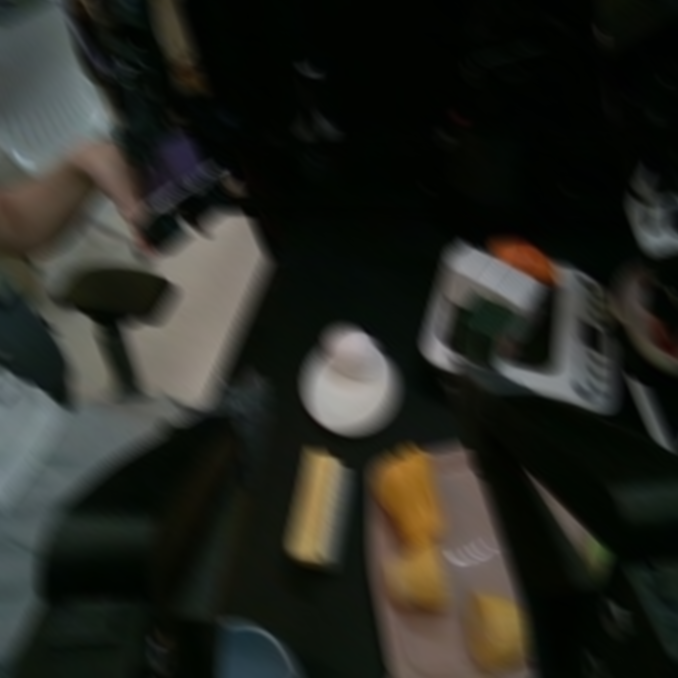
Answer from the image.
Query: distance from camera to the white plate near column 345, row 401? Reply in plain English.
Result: Maybe 442 millimetres.
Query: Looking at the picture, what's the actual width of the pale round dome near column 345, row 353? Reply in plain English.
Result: 54 millimetres wide.
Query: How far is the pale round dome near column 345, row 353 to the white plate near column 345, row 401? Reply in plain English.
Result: Around 38 millimetres, point to point.
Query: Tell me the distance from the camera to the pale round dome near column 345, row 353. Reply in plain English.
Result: Approximately 447 millimetres.
